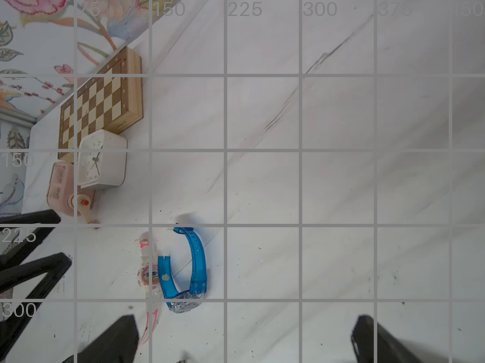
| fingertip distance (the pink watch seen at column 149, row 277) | 248 mm |
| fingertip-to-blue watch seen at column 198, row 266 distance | 184 mm |
